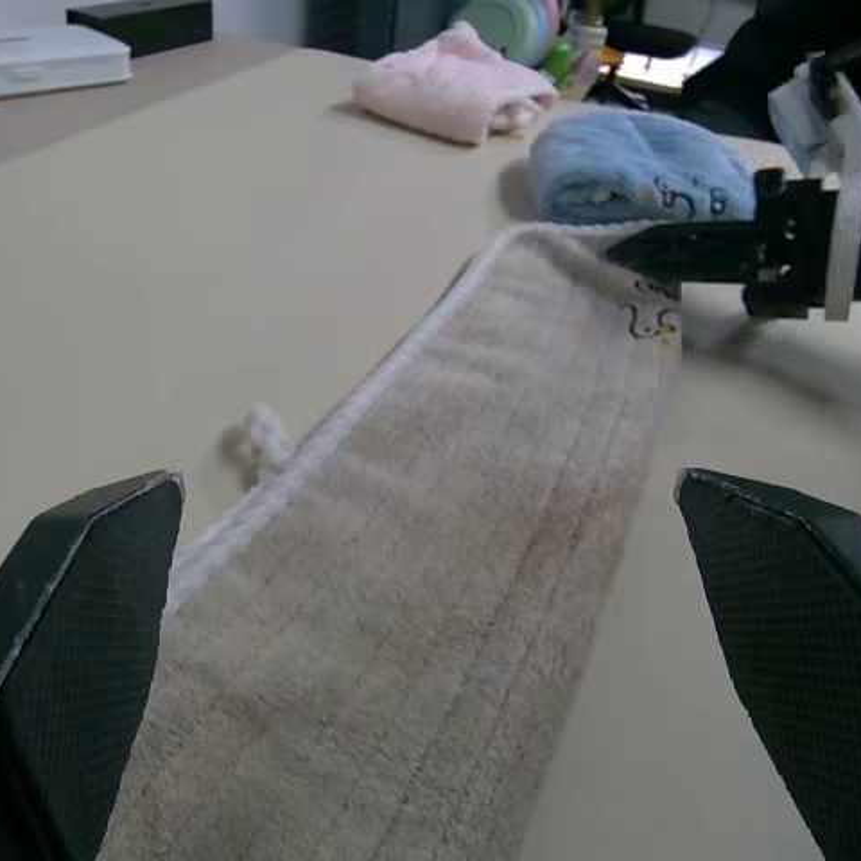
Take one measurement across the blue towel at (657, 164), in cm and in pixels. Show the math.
Real span ≈ 14.1 cm
Endpoints: (529, 168), (741, 163)
Span in the image = √((741 - 529)² + (168 - 163)²) = 212 px
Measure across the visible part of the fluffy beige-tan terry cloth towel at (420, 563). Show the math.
Real span ≈ 11.0 cm
Endpoints: (241, 505), (594, 620)
Span in the image = √((594 - 241)² + (620 - 505)²) = 371 px
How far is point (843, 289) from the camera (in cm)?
30.3
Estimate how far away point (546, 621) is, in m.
0.199
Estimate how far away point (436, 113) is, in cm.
54.9
